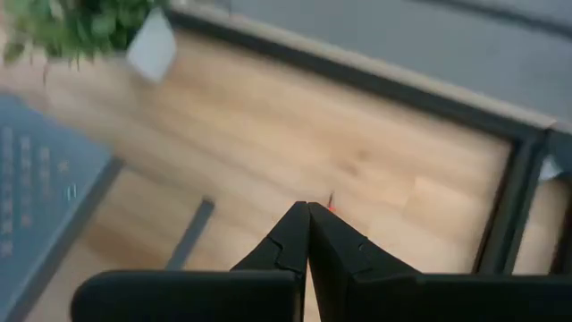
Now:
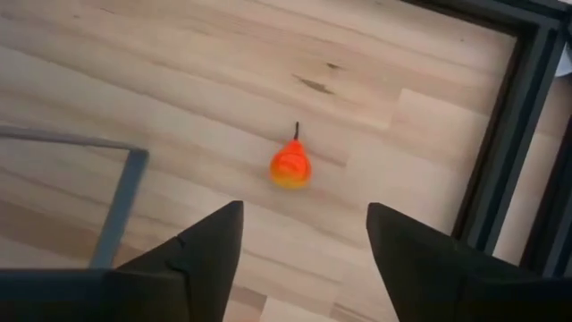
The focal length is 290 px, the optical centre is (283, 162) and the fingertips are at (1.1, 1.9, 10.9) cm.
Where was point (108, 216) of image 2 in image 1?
[178, 245]
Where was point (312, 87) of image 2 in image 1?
[344, 168]
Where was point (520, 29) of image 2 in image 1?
[511, 140]
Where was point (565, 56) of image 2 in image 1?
[548, 164]
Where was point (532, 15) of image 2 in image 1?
[517, 132]
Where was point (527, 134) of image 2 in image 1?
[521, 221]
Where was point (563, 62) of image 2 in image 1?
[547, 168]
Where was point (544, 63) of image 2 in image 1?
[530, 168]
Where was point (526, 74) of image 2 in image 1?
[517, 175]
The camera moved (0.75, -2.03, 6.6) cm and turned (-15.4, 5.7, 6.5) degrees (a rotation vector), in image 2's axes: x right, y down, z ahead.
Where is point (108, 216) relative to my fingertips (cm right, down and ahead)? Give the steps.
In image 1: (178, 245)
Lens distortion: small
Corrected for the turn = (178, 245) rotated by (15.4, -5.7, -6.5) degrees = (155, 179)
Disparity in x = 155 − 108 = 47 px
Pixels from centre = 155 − 283 = -128 px
Depth = (focal length × move right − pixels from centre × move ahead) / disparity = (290 × 0.75 − (-128) × 6.6) / 47 = (217.5 − (-844.8)) / 47 = 1062.3 / 47 = 22.6 cm
Right of the camera ≈ -13.8 cm
Down from the camera ≈ 4.2 cm
From the fingertips = (right, down, depth) − fingertips = (-13.8, 4.2, 22.6) − (1.1, 1.9, 10.9) = (-14.9, 2.3, 11.7) cm
Between the fingers? no
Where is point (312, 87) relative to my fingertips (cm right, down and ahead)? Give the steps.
In image 1: (344, 168)
Lens distortion: small
Corrected for the turn = (344, 168) rotated by (15.4, -5.7, -6.5) degrees = (312, 84)
Disparity in y = 84 − 87 = -3 px, too small to triangulate
Estimated depth ≈ 22.2 cm
Right of the camera = (x − centre x) × depth / focal length = (312 − 283) × 22.2 / 290 = 2.2 cm
Down from the camera = (y − centre y) × depth / focal length = (87 − 162) × 22.2 / 290 = -5.7 cm
From the fingertips = (right, down, depth) − fingertips = (2.2, -5.7, 22.2) − (1.1, 1.9, 10.9) = (1.1, -7.6, 11.3) cm
Between the fingers? no
